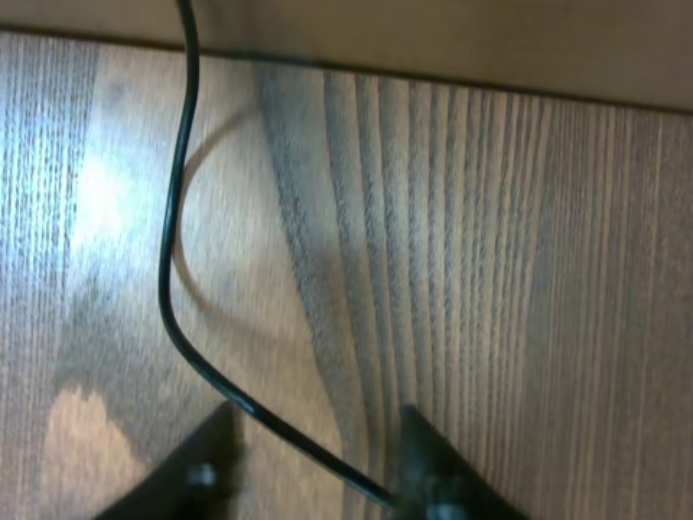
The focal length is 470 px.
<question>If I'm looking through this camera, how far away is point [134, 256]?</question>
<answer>Maybe 6 inches.</answer>
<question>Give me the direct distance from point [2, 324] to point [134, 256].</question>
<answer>Around 2 inches.</answer>
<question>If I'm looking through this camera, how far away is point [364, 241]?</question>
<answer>About 6 inches.</answer>
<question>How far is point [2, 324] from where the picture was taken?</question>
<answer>Maybe 6 inches.</answer>
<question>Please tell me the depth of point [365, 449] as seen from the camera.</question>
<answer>6 inches.</answer>
